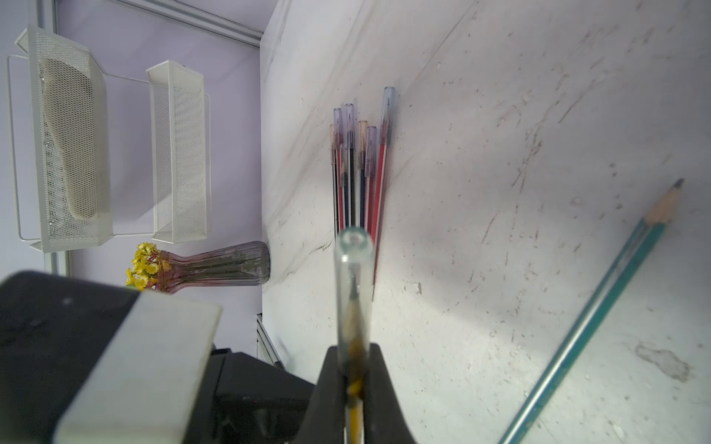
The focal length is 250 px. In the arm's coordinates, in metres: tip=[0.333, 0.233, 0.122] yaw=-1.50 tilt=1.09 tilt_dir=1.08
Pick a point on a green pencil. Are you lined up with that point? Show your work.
Green pencil: pixel (606, 295)
Spot straight below the gripper: (502, 309)
Offset right in the image ≈ 0.046 m
Offset up in the image ≈ 0.020 m
Image right, in the arm's axes = (cos(yaw), sin(yaw)) = (cos(-1.50), sin(-1.50)) = (0.071, -0.997)
Image up, in the arm's axes = (-sin(yaw), cos(yaw)) = (0.997, 0.071)
Move = offset right * image right + offset up * image up = 0.046 * (0.071, -0.997) + 0.020 * (0.997, 0.071) = (0.023, -0.044) m
New position = tip + move = (0.333, 0.233) + (0.023, -0.044) = (0.356, 0.189) m
Distance to move = sqrt(0.023^2 + (-0.044)^2) = 0.050 m
Lined up (within 0.02 m)? 0.050 >= 0.02, so no
